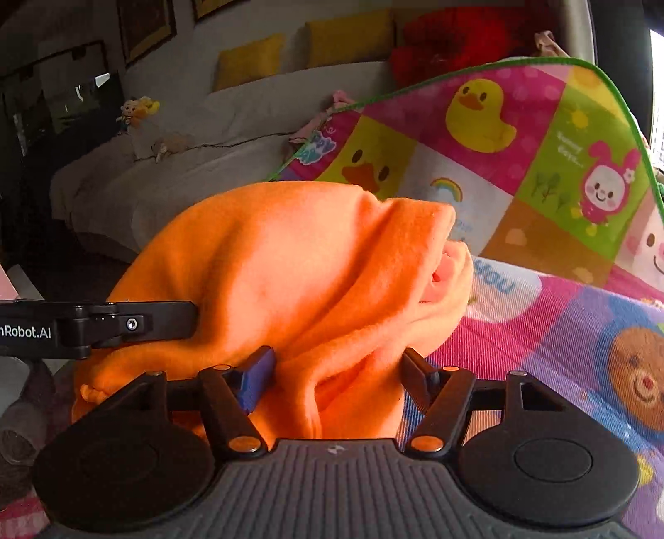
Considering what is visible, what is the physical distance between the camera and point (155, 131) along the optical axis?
148.3cm

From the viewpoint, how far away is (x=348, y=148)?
600 millimetres

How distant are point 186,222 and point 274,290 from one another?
0.069m

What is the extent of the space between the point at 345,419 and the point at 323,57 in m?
1.313

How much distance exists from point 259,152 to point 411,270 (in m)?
0.928

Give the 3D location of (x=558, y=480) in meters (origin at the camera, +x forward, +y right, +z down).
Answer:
(0.037, 0.042, 0.037)

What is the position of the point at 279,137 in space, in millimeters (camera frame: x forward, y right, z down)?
(1009, -200, -511)

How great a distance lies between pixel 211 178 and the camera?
83.3 centimetres

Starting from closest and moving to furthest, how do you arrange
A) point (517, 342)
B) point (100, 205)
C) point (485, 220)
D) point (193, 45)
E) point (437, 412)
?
point (437, 412) < point (517, 342) < point (485, 220) < point (100, 205) < point (193, 45)

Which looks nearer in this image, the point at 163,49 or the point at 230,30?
the point at 230,30

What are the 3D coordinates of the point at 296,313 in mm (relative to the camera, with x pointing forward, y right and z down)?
(128, -16, 13)

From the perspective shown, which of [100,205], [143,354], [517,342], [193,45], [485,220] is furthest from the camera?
[193,45]

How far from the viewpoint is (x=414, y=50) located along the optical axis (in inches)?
29.96

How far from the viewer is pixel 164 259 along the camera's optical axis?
0.142 m

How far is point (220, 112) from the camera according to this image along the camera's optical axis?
49.29 inches

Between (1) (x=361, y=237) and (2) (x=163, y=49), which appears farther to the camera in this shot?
(2) (x=163, y=49)

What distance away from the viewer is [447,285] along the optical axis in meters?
0.139

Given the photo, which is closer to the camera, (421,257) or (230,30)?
(421,257)

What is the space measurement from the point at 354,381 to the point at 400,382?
19mm

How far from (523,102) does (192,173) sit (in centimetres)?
95.9

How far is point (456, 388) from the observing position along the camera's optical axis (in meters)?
0.082

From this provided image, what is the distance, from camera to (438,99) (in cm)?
41.5

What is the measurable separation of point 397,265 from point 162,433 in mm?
103
